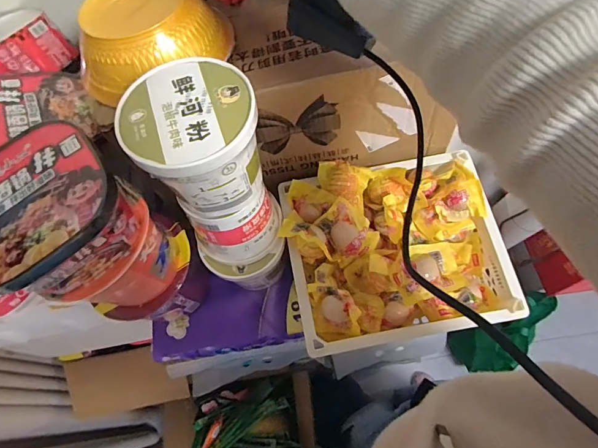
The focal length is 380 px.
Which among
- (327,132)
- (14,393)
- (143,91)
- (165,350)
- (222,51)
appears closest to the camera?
(143,91)

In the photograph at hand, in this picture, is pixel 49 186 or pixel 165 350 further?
pixel 165 350

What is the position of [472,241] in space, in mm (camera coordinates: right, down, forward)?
(249, 25, 549)

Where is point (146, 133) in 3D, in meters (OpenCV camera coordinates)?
(-0.124, -0.074, 0.312)

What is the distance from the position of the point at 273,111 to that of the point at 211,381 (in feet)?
2.017

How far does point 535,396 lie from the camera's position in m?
0.258

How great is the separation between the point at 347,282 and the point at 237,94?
0.315 meters

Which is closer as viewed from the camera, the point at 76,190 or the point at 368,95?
the point at 76,190

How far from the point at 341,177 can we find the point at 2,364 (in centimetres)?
74.2

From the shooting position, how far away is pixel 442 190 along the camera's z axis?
53.6cm

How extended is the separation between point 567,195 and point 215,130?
9.47 inches

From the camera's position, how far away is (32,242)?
0.329 meters

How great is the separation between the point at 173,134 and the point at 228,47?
0.192 meters

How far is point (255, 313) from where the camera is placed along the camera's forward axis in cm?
57.7

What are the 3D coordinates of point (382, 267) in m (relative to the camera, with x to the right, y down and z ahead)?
(0.109, 0.057, 0.503)

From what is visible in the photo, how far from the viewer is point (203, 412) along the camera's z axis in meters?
1.045

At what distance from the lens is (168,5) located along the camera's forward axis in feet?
1.385

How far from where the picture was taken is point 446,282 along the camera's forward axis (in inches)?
18.27

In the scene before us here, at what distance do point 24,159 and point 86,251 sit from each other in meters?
0.114

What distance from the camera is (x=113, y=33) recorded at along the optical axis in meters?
0.413

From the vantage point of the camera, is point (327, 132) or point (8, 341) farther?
point (8, 341)

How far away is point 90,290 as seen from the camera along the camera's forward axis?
395 mm

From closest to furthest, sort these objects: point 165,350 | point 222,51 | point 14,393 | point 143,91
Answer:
point 143,91 → point 222,51 → point 165,350 → point 14,393
